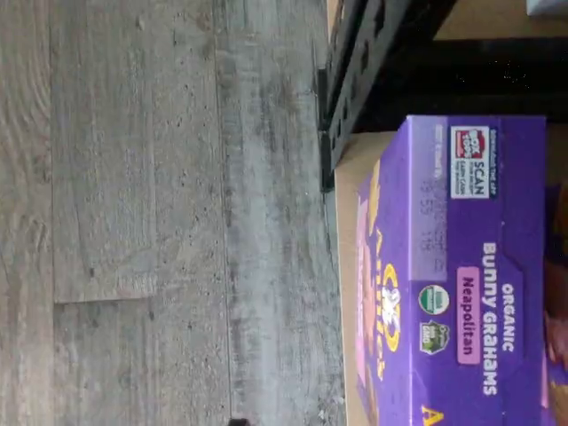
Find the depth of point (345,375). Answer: around 38 cm
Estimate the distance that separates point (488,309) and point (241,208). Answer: around 30 cm
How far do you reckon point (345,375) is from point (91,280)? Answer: around 22 cm
